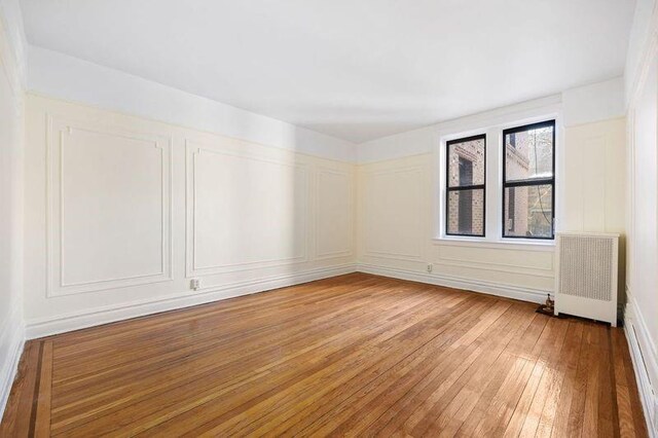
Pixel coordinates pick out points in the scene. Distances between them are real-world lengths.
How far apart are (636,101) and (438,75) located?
1622 millimetres

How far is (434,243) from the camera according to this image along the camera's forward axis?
16.0ft

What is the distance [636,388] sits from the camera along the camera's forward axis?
1.91m

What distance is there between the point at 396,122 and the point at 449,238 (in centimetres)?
200

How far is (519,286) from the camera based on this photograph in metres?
4.00

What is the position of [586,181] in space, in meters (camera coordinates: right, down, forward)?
(2.89, -0.42, 3.41)

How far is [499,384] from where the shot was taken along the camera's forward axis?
1.97 metres

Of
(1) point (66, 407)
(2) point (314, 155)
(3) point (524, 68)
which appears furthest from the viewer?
(2) point (314, 155)

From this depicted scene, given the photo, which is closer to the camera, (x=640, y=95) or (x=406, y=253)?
(x=640, y=95)

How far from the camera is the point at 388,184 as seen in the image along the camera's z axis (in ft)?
18.1

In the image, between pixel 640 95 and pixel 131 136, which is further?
pixel 131 136

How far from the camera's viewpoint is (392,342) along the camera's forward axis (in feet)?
8.54

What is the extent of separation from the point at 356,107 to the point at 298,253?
7.88 ft

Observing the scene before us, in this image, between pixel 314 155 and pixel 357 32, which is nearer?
pixel 357 32

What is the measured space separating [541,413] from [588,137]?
317 cm

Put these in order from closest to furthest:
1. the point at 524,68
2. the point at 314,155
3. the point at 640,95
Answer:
the point at 640,95
the point at 524,68
the point at 314,155

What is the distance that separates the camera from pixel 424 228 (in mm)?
5016

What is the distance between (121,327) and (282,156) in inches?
117

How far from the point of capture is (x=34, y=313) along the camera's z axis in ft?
8.79

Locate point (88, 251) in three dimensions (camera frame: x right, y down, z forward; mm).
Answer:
(-2339, 316, 2961)

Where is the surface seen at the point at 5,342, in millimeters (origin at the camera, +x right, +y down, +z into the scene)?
(-2005, 768, 1884)

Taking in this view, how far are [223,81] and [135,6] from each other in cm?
118

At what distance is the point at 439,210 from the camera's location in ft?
15.9
